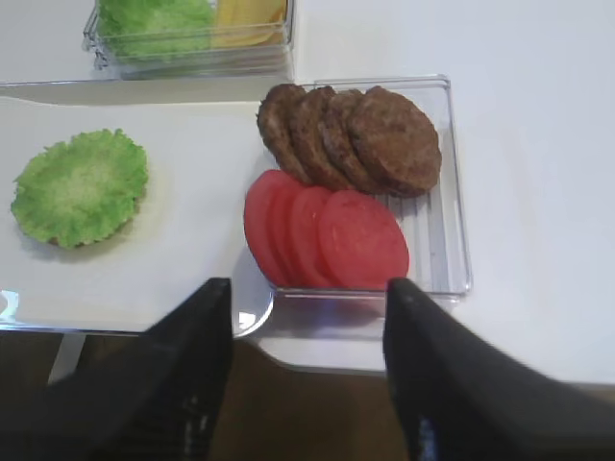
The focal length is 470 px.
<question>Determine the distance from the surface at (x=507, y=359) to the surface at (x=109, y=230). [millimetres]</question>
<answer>I'd say 360 mm.</answer>
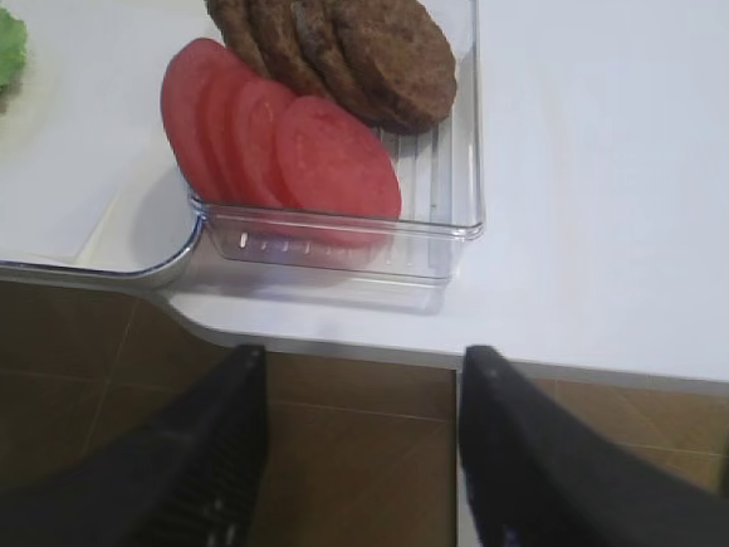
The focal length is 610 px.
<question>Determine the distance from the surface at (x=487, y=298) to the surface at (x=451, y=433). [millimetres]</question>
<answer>I'd say 802 mm.</answer>
